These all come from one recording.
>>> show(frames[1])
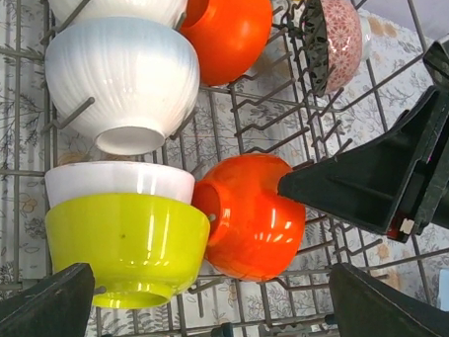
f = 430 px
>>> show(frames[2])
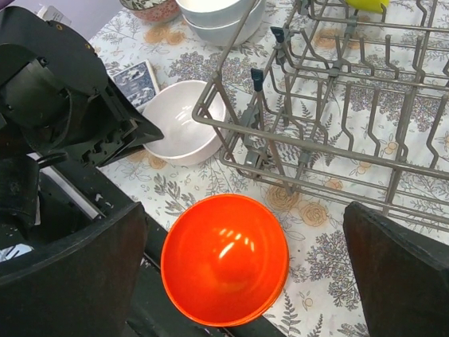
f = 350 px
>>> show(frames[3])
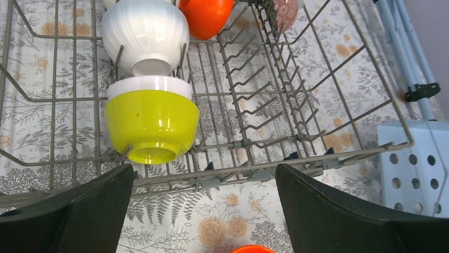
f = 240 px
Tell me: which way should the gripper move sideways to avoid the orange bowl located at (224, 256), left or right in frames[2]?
Right
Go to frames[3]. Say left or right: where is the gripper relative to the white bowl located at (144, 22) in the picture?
Right
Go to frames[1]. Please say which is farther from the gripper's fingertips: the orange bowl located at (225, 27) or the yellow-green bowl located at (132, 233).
The orange bowl
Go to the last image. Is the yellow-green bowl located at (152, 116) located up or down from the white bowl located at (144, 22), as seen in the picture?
Down
